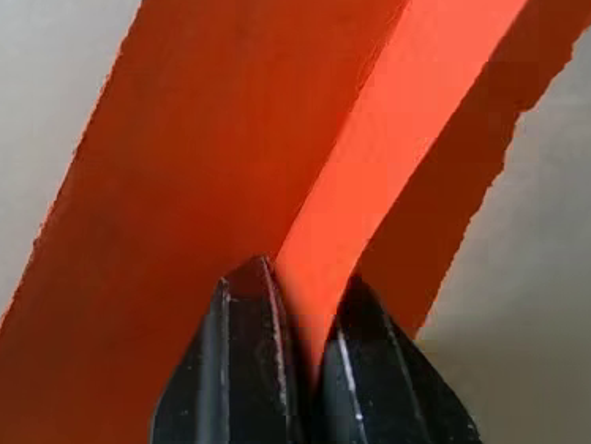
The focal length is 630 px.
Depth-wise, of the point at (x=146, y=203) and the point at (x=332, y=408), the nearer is the point at (x=332, y=408).
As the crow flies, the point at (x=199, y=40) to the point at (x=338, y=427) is six centimetres.
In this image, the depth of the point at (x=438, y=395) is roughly seven centimetres.
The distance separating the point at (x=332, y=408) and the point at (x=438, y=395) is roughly one centimetre.
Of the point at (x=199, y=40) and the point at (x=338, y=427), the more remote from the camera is the point at (x=199, y=40).
